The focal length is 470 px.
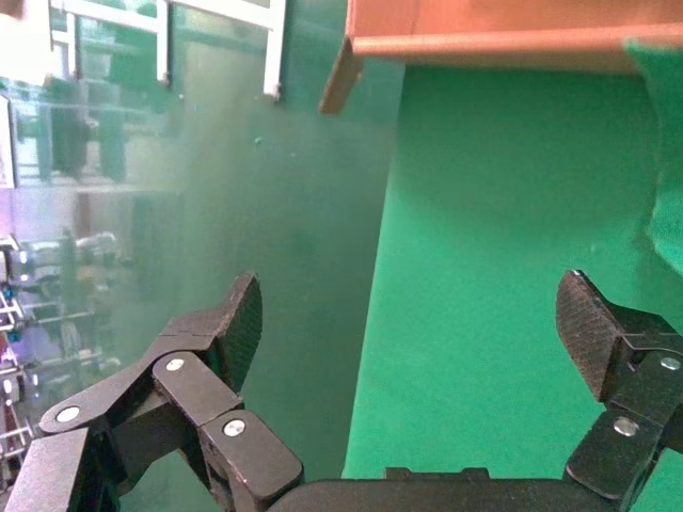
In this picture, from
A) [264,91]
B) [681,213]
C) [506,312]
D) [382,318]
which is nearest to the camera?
[681,213]

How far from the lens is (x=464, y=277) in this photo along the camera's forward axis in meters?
0.29

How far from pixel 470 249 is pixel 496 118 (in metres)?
0.08

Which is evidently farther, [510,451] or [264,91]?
[264,91]

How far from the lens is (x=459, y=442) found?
31.6cm

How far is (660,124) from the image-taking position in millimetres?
197

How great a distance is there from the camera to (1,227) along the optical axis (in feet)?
15.00

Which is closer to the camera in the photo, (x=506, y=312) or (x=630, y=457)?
(x=630, y=457)

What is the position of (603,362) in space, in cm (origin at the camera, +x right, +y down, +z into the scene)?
(7.1, 2.9, 11.9)

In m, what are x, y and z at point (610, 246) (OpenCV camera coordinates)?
(0.137, -0.005, 0.225)

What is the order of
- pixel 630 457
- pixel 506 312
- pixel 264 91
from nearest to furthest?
pixel 630 457
pixel 506 312
pixel 264 91

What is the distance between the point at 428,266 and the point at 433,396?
0.312 feet

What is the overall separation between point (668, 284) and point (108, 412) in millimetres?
232

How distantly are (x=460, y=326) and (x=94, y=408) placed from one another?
24.0 cm

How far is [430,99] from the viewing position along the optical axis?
0.952 ft

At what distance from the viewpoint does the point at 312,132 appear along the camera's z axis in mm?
1482

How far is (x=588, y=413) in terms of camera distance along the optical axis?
246 mm

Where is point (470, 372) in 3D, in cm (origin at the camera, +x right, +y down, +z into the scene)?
(8.6, 7.8, 30.1)

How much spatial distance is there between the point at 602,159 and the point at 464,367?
0.15 m

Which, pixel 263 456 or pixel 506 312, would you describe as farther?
pixel 506 312

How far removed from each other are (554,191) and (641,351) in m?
0.15

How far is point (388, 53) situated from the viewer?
235mm

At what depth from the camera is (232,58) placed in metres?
1.71
